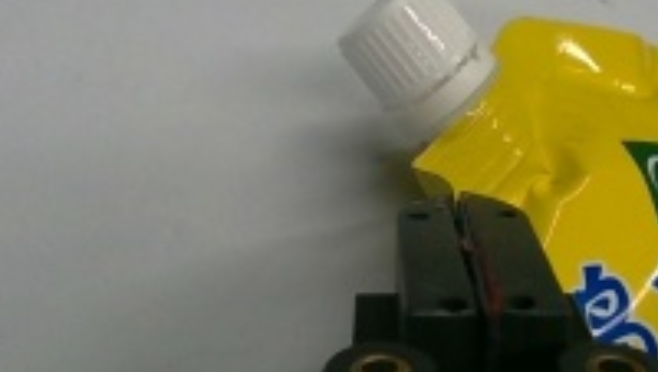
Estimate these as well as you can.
1. Determine whether the surface at (416, 344) is positioned farther from the camera than the surface at (205, 340). (yes/no)
No.
2. How much is the distance from the surface at (205, 340) to the surface at (182, 271)? In centimetres, please. Answer in a sentence.
From the surface at (205, 340) to the surface at (182, 271) it is 1.2 centimeters.
3. I'd like the distance from the camera to the surface at (630, 320). In centimetres, please. Answer in a sentence.
The surface at (630, 320) lies at roughly 9.6 centimeters from the camera.
4. I'd like the distance from the camera to the surface at (363, 67). In centimetres, please. Answer in a sentence.
The surface at (363, 67) sits 10.4 centimeters from the camera.
5. What's the camera depth reading for the surface at (90, 241)? In centimetres, please. Answer in a sentence.
The camera sees the surface at (90, 241) at a depth of 11.5 centimeters.
6. Is the surface at (149, 241) less than 21 centimeters out from the lens? (yes/no)
Yes.
7. distance from camera to the surface at (182, 271)? In centimetres, please. Answer in a sentence.
The distance between the lens and the surface at (182, 271) is 11.6 centimeters.
